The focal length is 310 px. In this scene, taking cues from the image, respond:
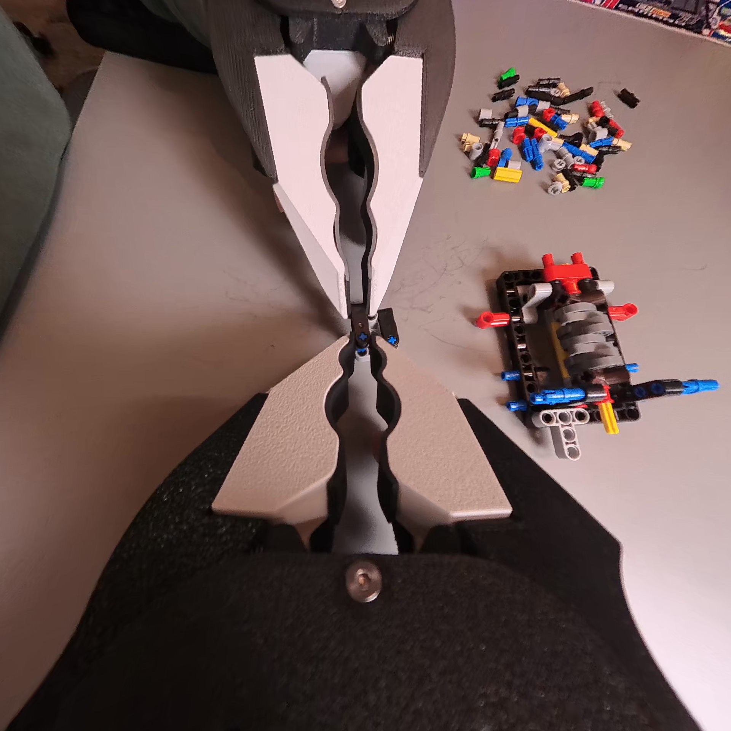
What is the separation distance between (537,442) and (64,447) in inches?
9.51

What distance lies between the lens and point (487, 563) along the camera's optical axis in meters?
0.052

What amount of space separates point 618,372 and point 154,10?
37.4 cm

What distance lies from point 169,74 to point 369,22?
0.733 ft

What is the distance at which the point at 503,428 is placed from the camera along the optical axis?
0.160 meters

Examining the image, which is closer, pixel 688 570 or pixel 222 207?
pixel 688 570

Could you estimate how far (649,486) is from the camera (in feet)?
0.498

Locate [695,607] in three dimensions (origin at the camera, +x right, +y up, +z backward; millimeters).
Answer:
(147, -108, -137)

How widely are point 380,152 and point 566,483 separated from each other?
6.92 inches

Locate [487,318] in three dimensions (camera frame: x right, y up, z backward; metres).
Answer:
(0.068, 0.026, -0.171)

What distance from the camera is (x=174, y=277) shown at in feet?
0.610

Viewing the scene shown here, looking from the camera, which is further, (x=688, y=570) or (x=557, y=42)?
(x=557, y=42)

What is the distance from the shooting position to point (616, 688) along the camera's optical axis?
0.129ft

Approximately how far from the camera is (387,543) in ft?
0.472

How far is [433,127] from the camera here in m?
0.127

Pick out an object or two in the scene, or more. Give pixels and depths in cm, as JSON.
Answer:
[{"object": "half-built model", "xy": [569, 348], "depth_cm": 14.8}, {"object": "small black subassembly", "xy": [388, 324], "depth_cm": 16.5}, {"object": "table", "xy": [198, 276], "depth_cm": 18.6}]

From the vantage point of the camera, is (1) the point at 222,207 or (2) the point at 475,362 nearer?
(2) the point at 475,362

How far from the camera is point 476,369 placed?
0.170 m
